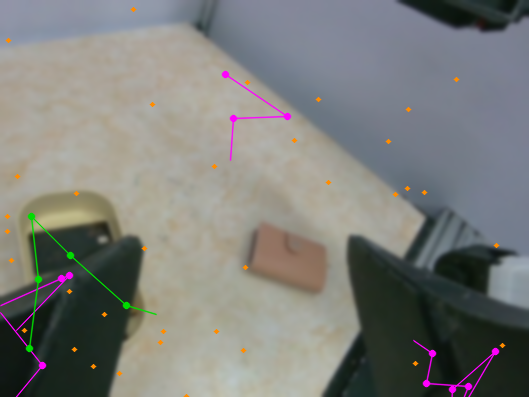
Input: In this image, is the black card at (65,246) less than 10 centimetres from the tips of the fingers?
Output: no
